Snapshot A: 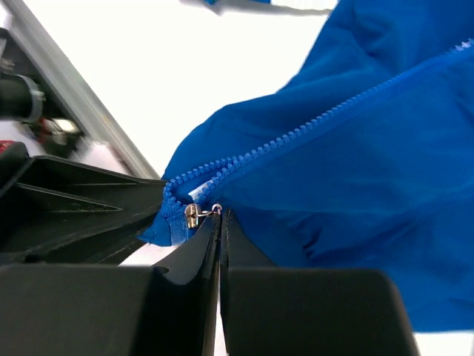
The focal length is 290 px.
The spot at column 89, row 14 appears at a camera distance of 0.36 m.
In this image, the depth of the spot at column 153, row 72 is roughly 0.33 m.
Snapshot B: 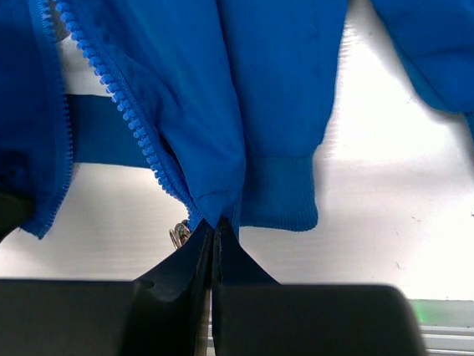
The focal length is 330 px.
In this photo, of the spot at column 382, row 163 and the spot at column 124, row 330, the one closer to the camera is the spot at column 124, row 330.
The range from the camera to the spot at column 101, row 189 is 0.21 m.
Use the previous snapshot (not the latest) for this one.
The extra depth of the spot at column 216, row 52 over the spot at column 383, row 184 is 0.10 m.
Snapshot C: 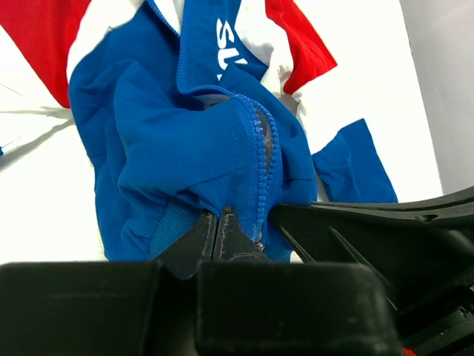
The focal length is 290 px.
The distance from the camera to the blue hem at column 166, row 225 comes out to 0.18 m.
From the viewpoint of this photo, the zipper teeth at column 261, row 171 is 0.16 m away.
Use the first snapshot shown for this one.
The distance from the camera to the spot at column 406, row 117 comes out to 0.20 m.
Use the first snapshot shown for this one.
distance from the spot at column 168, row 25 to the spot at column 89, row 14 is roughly 0.13 m
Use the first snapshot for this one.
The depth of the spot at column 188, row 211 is 0.14 m.
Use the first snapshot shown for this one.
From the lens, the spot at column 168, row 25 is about 0.31 m away.
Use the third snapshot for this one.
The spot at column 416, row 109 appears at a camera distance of 0.51 m.
